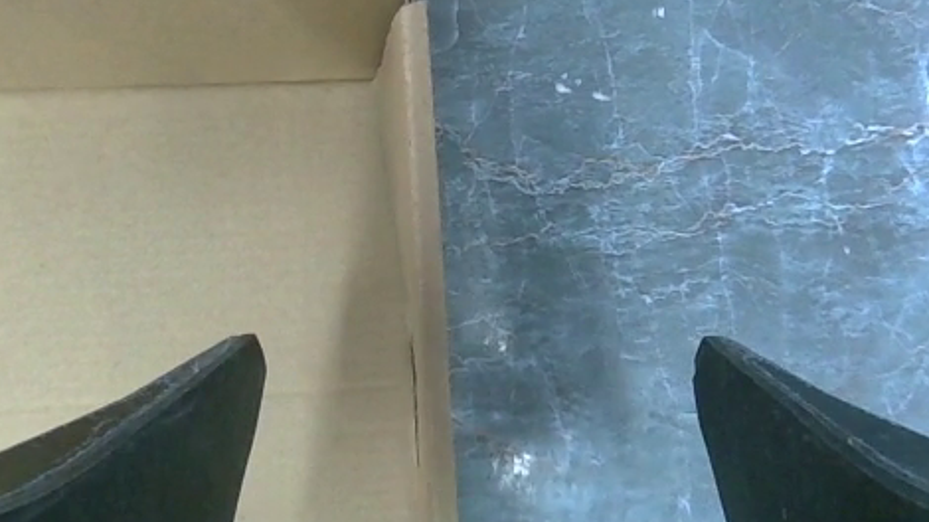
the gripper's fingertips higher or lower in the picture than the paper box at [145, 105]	Lower
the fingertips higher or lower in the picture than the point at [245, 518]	Higher
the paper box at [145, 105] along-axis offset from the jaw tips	7.5cm
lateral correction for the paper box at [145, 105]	Left
